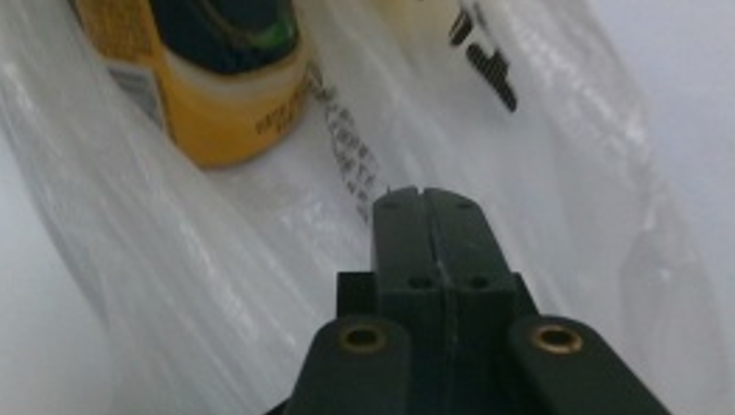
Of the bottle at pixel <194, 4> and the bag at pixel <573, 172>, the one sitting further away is the bag.
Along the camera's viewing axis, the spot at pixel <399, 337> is 72mm out.
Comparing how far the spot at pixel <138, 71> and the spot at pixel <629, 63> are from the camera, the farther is the spot at pixel <629, 63>.
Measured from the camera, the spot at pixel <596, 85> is 193mm away.
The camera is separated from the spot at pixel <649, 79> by 203mm.
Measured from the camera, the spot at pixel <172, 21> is 130mm away.
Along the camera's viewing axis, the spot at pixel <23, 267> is 160mm out.
